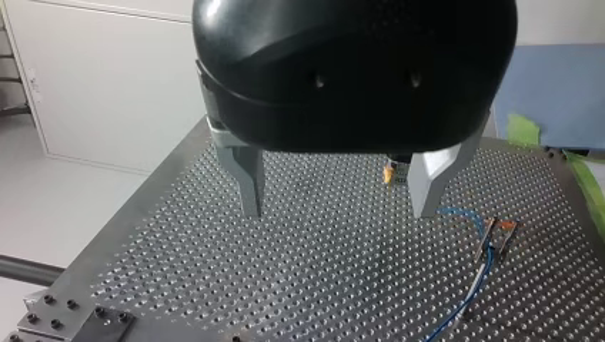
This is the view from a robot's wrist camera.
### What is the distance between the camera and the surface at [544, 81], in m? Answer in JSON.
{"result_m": 1.198}

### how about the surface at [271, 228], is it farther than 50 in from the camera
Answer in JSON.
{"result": false}

